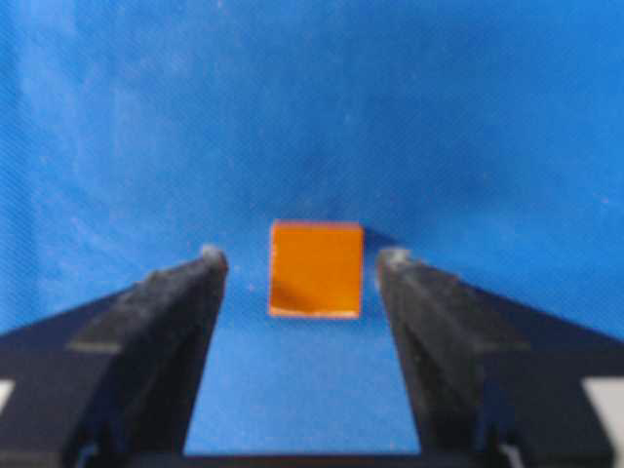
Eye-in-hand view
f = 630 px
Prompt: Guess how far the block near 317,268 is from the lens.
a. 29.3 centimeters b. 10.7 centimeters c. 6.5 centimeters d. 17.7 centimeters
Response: d.

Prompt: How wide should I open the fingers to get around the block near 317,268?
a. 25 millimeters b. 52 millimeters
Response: a.

